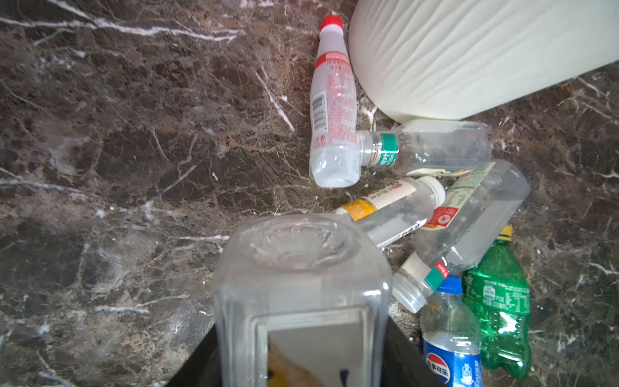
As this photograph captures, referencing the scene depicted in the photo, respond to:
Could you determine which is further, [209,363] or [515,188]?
[515,188]

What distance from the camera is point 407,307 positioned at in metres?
0.24

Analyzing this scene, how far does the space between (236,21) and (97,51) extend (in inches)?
6.14

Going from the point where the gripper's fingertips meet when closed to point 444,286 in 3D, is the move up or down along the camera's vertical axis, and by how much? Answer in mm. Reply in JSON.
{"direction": "down", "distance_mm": 58}

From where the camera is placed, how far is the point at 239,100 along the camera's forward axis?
0.26 m

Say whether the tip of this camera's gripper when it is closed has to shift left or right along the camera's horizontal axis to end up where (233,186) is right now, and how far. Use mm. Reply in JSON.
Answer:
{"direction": "left", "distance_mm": 81}

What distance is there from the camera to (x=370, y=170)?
29.3 cm

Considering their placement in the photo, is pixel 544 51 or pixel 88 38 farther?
pixel 88 38

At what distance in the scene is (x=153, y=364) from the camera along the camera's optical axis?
0.21 meters

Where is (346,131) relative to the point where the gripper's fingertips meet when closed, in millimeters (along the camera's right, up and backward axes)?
(44, 105, -128)

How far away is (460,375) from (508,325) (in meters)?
0.08

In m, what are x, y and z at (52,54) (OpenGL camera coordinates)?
(-0.257, 0.128, -0.221)

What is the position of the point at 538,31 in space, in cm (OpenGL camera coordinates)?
(15.9, 9.9, -14.6)

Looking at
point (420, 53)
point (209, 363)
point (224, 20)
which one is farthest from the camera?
point (224, 20)

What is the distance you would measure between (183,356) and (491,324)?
0.34 meters

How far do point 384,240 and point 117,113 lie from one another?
0.31 meters

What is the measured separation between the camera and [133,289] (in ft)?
0.71

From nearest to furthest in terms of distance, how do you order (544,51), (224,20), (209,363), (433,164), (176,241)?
(209,363) → (544,51) → (176,241) → (433,164) → (224,20)

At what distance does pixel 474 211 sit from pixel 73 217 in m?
0.42

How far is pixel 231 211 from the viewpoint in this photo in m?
0.25

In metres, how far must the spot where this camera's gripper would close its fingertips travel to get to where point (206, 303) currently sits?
0.18

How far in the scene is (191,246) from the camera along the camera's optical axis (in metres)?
0.23

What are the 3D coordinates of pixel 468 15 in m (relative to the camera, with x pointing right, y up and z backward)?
(0.124, 0.121, -0.163)

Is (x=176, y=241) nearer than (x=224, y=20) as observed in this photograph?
Yes

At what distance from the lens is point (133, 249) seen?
221 mm

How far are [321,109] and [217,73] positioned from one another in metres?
0.14

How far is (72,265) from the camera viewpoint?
0.21 metres
